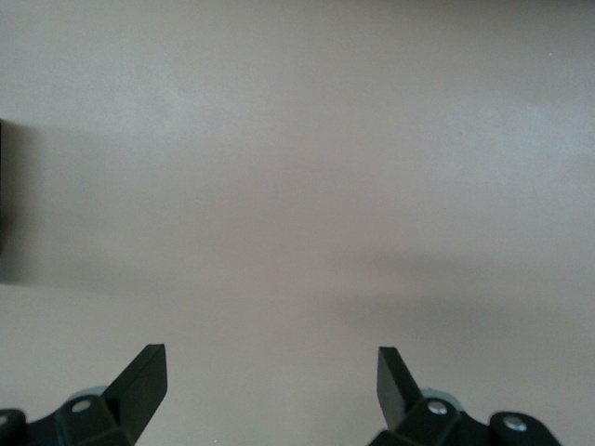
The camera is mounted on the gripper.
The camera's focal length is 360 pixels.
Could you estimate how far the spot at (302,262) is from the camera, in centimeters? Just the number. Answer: 56.7
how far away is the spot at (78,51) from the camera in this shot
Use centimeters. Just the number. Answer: 51.2
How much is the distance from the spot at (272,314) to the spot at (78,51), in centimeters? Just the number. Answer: 48.5
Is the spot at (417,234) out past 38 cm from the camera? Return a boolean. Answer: True
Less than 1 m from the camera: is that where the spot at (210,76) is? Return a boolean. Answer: True
